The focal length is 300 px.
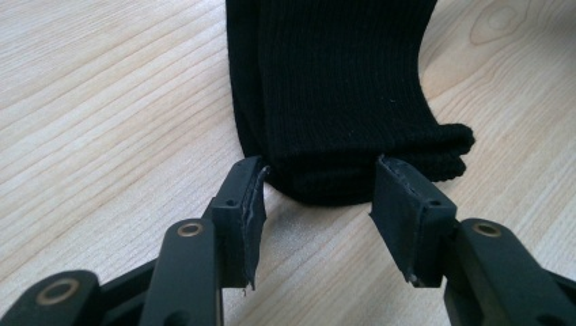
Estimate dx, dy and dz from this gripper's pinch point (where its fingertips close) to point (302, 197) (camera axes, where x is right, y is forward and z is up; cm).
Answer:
(-0.4, 0.9, -0.7)

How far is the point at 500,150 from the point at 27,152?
21.6 cm

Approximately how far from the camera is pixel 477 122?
0.144 metres

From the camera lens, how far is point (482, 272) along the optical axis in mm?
52

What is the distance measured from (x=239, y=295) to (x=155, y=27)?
0.483 feet

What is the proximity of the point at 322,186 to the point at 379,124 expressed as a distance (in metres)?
0.030

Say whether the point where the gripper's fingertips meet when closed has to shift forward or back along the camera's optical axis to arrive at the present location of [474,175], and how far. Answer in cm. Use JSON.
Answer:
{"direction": "forward", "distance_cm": 1.8}

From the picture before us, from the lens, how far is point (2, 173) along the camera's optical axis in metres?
0.126

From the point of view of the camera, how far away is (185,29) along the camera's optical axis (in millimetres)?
164

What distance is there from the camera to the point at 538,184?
0.131 metres

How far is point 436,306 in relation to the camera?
0.109 meters

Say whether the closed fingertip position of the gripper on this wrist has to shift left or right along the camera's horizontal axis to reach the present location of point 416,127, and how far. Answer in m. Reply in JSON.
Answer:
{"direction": "right", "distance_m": 0.035}

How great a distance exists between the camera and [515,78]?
6.15 inches

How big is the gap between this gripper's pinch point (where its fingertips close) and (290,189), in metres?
0.012

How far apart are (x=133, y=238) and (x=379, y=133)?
10.1 centimetres

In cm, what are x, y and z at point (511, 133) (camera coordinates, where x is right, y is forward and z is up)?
(10.8, 14.1, 1.4)

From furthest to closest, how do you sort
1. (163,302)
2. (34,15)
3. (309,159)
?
(34,15), (309,159), (163,302)

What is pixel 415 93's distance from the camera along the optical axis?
0.119 meters

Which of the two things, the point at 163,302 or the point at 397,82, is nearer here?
the point at 163,302

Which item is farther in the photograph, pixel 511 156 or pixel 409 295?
pixel 511 156

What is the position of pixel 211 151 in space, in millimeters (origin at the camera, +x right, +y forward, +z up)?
(-35, 133, 5)

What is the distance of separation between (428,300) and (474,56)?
5.22 inches

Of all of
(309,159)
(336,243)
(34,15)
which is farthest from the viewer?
(34,15)

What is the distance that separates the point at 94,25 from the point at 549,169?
0.798 ft

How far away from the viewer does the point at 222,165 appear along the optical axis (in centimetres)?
13.0

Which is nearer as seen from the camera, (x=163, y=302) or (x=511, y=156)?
(x=163, y=302)

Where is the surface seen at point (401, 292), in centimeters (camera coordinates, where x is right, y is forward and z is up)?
(4.3, 11.0, -4.9)
